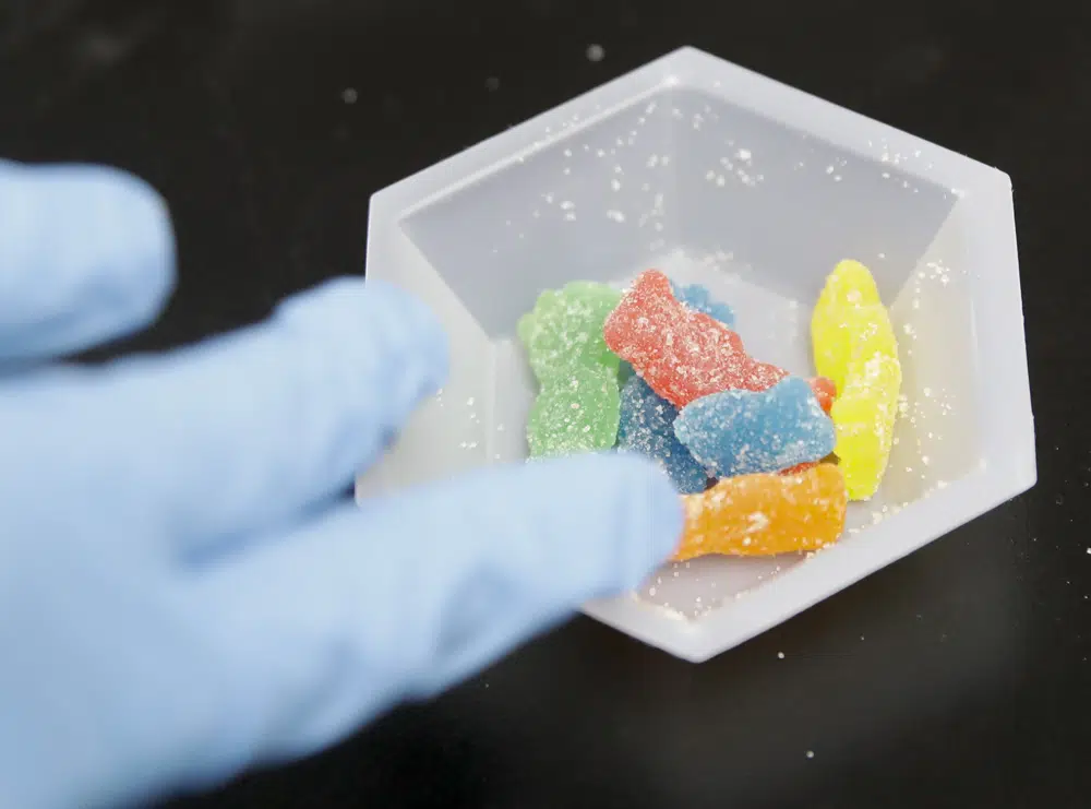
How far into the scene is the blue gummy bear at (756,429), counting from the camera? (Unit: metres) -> 0.176 m
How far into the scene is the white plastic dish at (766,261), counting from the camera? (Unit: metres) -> 0.206 m
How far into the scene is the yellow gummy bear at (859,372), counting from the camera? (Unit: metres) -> 0.186 m
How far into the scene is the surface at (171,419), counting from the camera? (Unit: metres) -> 0.134 m
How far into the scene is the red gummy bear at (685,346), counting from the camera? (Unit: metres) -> 0.183 m
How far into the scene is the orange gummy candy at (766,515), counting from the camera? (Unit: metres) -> 0.174 m
